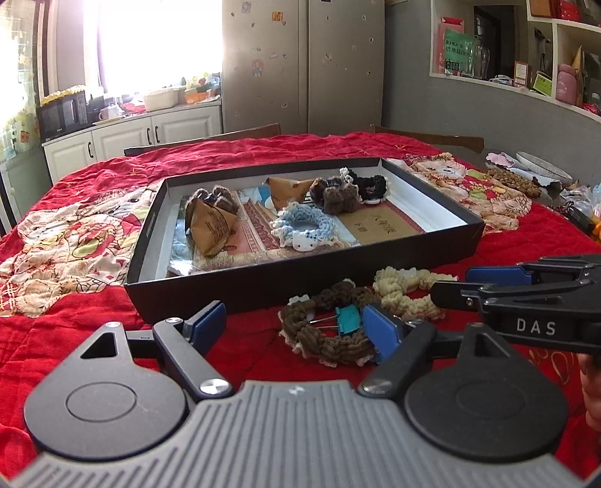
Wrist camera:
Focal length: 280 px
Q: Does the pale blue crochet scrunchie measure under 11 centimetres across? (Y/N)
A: Y.
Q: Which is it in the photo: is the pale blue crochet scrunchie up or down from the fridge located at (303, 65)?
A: Down.
